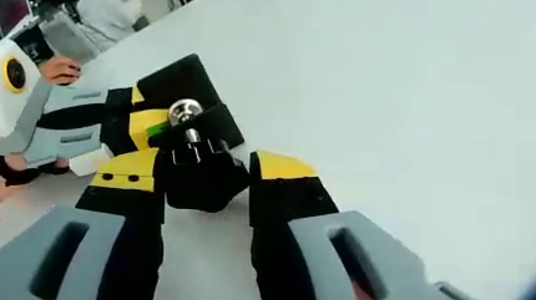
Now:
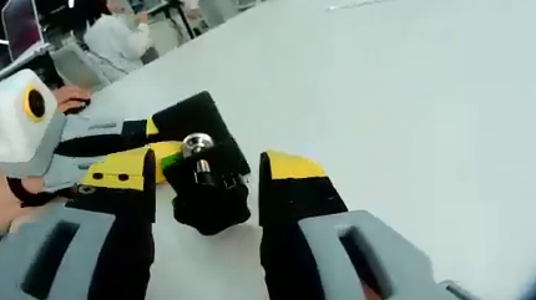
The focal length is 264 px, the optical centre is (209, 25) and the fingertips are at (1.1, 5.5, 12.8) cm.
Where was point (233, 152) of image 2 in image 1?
[223, 118]
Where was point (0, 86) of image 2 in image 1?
out of view
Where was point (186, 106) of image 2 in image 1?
[172, 71]
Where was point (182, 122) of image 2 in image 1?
[169, 88]
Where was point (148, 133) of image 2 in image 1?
[134, 102]
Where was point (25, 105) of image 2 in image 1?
[4, 76]
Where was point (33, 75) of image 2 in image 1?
[13, 44]
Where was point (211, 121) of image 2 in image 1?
[199, 86]
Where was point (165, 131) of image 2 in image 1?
[151, 98]
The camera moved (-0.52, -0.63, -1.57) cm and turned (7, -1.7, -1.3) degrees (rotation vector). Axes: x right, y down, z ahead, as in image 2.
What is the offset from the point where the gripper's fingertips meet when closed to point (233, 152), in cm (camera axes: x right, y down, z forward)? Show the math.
Match in image 1: (223, 118)
Lens distortion: too large to triangulate
Depth ≈ 11.6 cm
Right of the camera ≈ 1.1 cm
Down from the camera ≈ 6.1 cm
From the fingertips = (right, down, depth) - fingertips = (1.1, 6.1, 11.6) - (1.1, 5.5, 12.8) = (0.0, 0.6, -1.2) cm
Between the fingers? yes
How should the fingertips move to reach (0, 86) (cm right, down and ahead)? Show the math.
Match in image 1: out of view, so can't triangulate
Depth ≈ 15.2 cm
Right of the camera ≈ -16.1 cm
Down from the camera ≈ 4.7 cm
From the fingertips = (right, down, depth) - fingertips = (-16.1, 4.7, 15.2) - (1.1, 5.5, 12.8) = (-17.2, -0.8, 2.4) cm
Between the fingers? no
